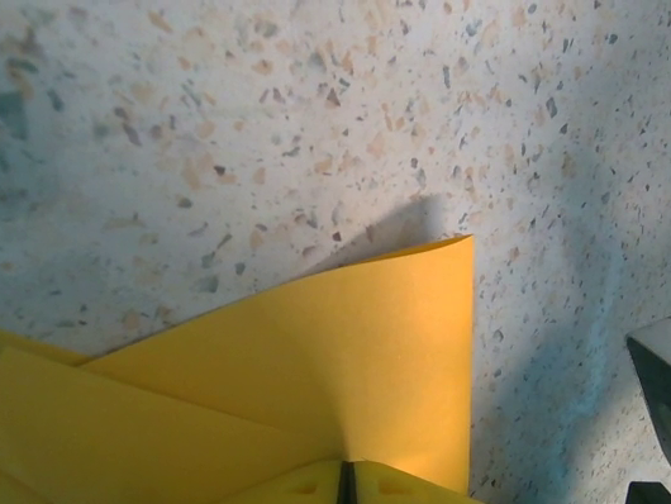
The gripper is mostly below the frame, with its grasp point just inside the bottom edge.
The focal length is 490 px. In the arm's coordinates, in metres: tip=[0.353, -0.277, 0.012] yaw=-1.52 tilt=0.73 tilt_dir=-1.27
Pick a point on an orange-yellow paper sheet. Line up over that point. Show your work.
Orange-yellow paper sheet: pixel (347, 360)
Going straight down, the gripper lands at: (340, 479)
Gap right in the picture ≈ 0.000 m
Gap up in the picture ≈ 0.025 m
Picture right, in the arm's axes = (cos(yaw), sin(yaw)) = (cos(-1.52), sin(-1.52)) = (0.051, -0.999)
Picture up, in the arm's axes = (-sin(yaw), cos(yaw)) = (0.999, 0.051)
Move = gap right · picture right + gap up · picture up = 0.000 · (0.051, -0.999) + 0.025 · (0.999, 0.051) = (0.025, 0.001) m
Target = tip + move = (0.353, -0.277) + (0.025, 0.001) = (0.378, -0.276) m
Distance to move = √(0.025² + 0.001²) = 0.025 m
Lined up to begin with (within 0.02 m)? 0.025 ≥ 0.02, so no
